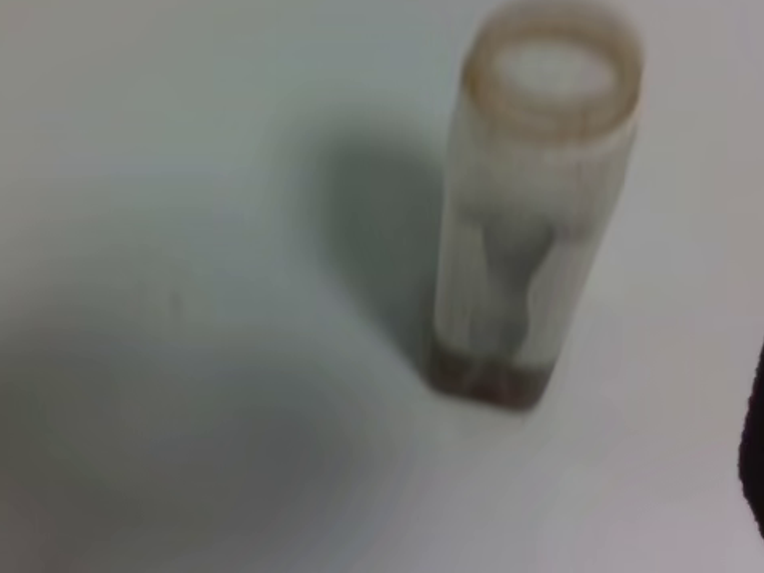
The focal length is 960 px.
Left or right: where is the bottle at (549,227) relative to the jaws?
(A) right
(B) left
A
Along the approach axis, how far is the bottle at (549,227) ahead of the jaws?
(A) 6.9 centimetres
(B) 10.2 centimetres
B
